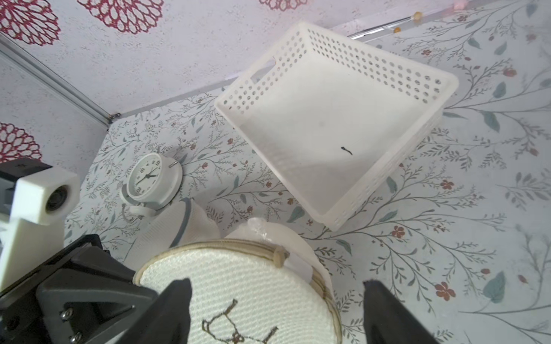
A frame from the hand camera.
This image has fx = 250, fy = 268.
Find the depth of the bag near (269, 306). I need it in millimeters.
About 179 mm.

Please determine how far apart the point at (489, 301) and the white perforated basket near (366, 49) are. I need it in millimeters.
Roughly 357 mm.

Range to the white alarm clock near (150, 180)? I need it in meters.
0.551 m.

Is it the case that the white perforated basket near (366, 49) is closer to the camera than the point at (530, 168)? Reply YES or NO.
NO

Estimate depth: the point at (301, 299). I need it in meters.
Looks like 0.175 m.

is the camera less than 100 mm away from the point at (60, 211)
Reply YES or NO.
NO

